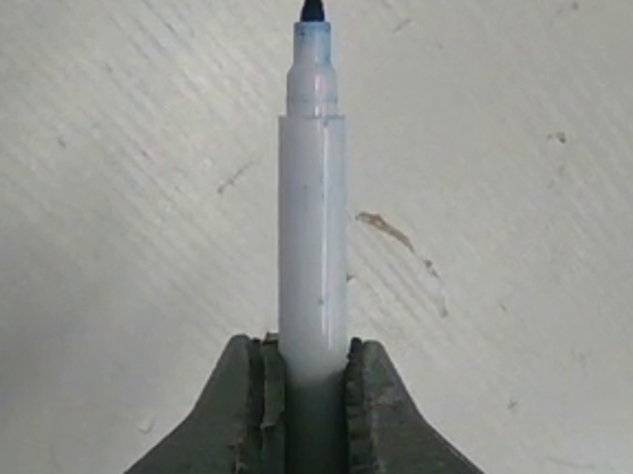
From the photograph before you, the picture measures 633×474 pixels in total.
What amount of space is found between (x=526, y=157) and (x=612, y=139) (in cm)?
2.8

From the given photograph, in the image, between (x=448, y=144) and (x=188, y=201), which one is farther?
(x=448, y=144)

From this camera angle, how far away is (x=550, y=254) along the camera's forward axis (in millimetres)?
255

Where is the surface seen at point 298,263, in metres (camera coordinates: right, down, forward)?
(-0.002, 0.003, 0.128)

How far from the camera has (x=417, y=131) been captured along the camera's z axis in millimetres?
239

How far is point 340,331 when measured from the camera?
12.9 cm

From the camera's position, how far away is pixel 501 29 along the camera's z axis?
0.807ft

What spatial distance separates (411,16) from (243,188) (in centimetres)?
6.1

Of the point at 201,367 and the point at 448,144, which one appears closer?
the point at 201,367

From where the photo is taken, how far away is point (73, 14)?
209 mm

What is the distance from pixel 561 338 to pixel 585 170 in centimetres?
4.6

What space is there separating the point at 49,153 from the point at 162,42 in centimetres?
3.5

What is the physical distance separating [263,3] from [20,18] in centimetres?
5.5

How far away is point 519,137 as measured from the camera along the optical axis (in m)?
0.250

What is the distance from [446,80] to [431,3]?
0.020m

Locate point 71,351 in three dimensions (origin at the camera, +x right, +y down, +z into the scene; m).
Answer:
(-0.054, 0.025, 0.212)

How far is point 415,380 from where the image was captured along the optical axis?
0.242 meters

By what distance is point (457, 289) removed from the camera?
0.245m

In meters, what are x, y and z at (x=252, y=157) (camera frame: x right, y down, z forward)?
(-0.015, -0.019, 0.224)

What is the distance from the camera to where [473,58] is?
24.4 centimetres
